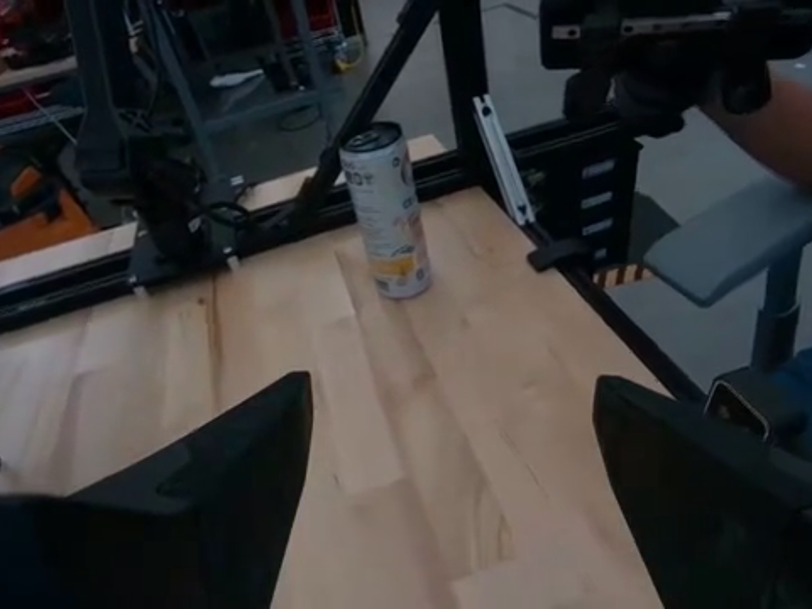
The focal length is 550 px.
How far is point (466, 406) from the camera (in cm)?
42.3
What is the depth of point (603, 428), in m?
0.104
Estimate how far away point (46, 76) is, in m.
2.324
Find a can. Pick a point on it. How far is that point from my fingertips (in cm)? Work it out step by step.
Where the fingertips would meet: pixel (469, 405), depth ≈ 11.0 cm
Can: pixel (374, 158), depth ≈ 43.8 cm
Forward = object depth − fingertip depth = 43.8 − 11.0 = 32.8 cm
Right of the fingertips ≈ -4.5 cm
Down from the fingertips ≈ -14.0 cm
Straight-line distance = √(forward² + right² + down²) = √(32.8² + (-4.5)² + (-14.0)²) = 35.9 cm
